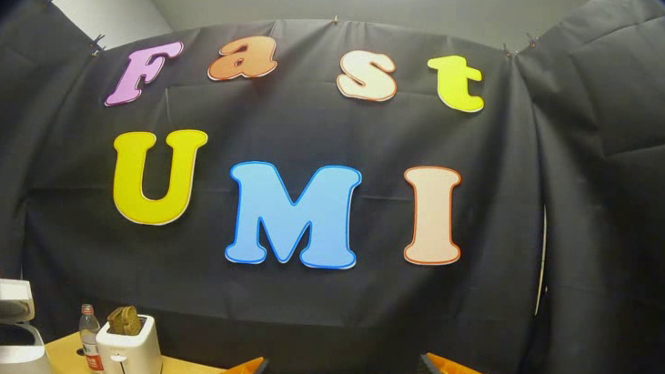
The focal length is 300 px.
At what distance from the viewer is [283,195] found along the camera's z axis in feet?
2.663

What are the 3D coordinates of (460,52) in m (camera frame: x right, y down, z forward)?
(0.487, -0.631, 0.973)

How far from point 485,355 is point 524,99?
975 mm

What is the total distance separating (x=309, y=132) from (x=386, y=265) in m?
0.487

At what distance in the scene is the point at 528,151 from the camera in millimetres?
777

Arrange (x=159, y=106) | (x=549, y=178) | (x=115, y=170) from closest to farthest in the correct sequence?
(x=549, y=178) → (x=115, y=170) → (x=159, y=106)

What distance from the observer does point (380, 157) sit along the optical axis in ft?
2.790

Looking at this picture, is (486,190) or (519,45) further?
(519,45)

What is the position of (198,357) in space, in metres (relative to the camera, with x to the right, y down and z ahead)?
(-0.412, 0.550, 0.668)

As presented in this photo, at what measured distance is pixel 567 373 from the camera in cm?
39.2

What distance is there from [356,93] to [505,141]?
51.4 centimetres

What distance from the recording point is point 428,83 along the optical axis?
3.038 feet

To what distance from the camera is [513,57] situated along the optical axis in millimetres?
941

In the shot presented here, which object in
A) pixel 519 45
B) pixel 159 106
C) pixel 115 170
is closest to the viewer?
pixel 115 170

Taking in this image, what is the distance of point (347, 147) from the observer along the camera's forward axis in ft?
2.808

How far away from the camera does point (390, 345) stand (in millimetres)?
705

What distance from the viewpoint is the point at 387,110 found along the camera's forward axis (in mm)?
892

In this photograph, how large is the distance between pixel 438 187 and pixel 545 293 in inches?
18.63

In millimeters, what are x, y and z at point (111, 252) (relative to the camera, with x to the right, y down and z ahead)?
(-704, 193, 714)

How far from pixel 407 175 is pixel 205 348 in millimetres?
834

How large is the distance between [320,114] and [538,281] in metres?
0.850

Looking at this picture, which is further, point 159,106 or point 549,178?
point 159,106

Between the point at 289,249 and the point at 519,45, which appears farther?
the point at 519,45
